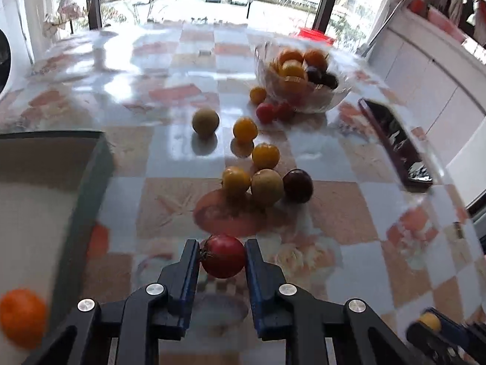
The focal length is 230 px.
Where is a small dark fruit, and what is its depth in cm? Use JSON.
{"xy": [298, 188], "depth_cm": 15.8}
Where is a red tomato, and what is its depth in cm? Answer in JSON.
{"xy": [222, 252], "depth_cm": 10.8}
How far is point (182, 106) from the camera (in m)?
0.23
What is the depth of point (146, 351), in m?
0.05
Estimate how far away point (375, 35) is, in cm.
110.6
